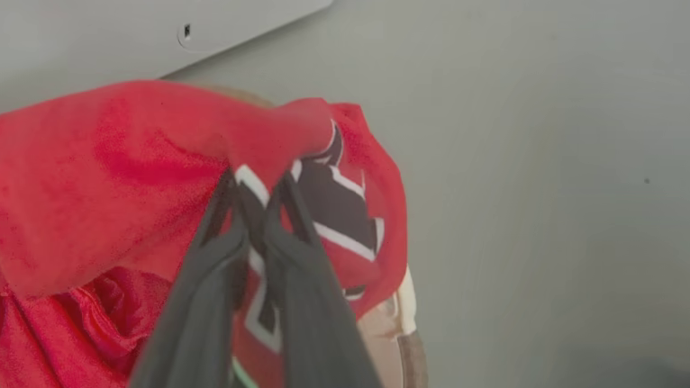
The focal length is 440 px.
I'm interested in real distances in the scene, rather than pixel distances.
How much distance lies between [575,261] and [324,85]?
28.5 cm

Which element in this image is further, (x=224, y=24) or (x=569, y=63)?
(x=569, y=63)

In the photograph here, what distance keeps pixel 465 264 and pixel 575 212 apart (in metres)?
0.127

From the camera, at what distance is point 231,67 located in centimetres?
40.2

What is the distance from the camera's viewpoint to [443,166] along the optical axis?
0.441m

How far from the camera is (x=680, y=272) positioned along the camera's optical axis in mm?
487

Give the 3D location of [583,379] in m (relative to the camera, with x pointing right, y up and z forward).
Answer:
(0.204, -0.160, 0.439)

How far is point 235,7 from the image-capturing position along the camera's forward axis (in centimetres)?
32.8

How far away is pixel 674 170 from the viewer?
509 millimetres

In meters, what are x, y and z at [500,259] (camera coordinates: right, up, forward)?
(0.137, -0.058, 0.439)

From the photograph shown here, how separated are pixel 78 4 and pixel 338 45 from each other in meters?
0.260

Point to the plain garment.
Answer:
(53,360)

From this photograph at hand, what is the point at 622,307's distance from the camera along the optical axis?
1.518 feet

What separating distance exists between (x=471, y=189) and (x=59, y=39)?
36.5cm

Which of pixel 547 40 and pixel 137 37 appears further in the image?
pixel 547 40

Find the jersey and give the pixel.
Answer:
(89,180)

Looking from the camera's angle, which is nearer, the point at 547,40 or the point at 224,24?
the point at 224,24

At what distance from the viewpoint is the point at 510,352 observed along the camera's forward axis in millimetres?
425

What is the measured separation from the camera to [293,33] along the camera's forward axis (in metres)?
0.426
